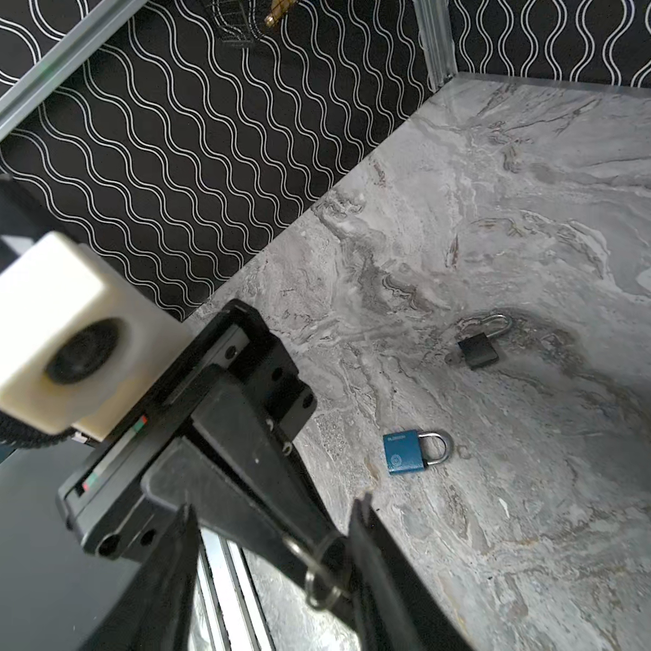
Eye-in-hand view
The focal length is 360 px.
How far do I need to slide sideways to line up with the blue padlock?
134 mm right
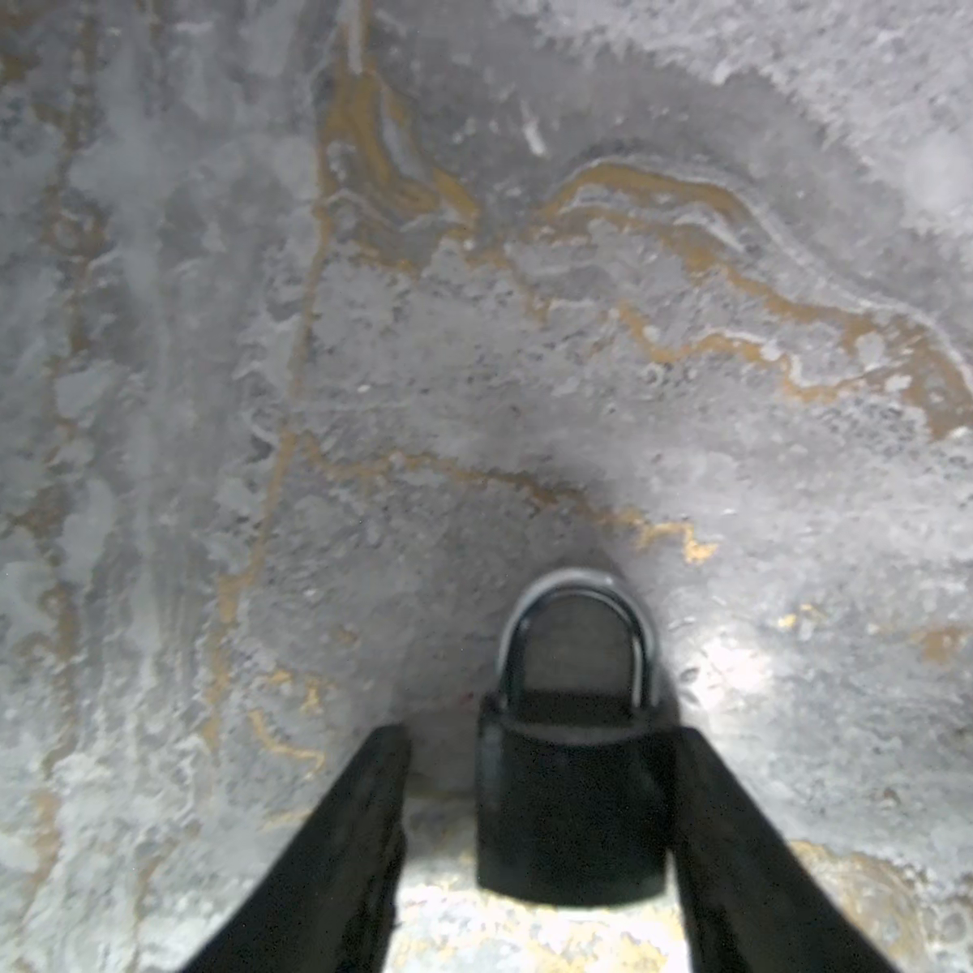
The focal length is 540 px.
How far do I need to slide sideways to line up with the dark padlock?
6 mm right
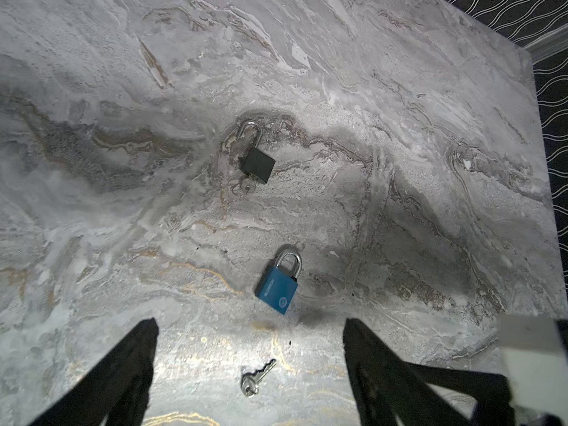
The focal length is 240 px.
How far do I need to slide sideways to line up with the dark blue padlock at [277, 287]?
29 mm right
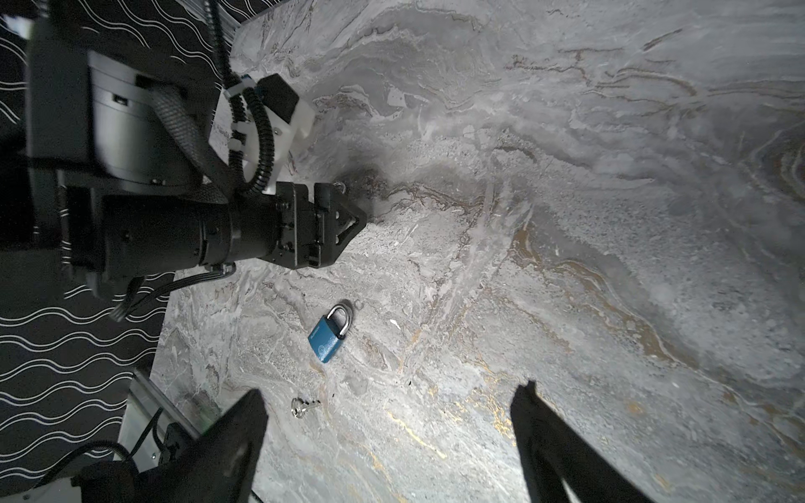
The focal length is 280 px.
How far do I need to slide sideways to line up with the padlock?
64 mm left
